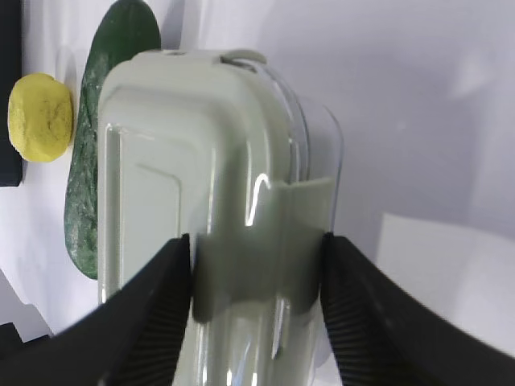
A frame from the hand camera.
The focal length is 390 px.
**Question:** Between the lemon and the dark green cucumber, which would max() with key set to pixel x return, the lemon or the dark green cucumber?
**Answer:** the dark green cucumber

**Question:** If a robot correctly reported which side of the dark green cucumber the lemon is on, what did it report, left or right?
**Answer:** left

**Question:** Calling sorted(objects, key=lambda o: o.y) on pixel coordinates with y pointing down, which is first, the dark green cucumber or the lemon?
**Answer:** the dark green cucumber

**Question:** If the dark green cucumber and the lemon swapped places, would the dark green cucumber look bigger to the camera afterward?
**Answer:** no

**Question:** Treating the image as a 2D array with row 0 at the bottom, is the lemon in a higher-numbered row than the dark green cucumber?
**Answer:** no

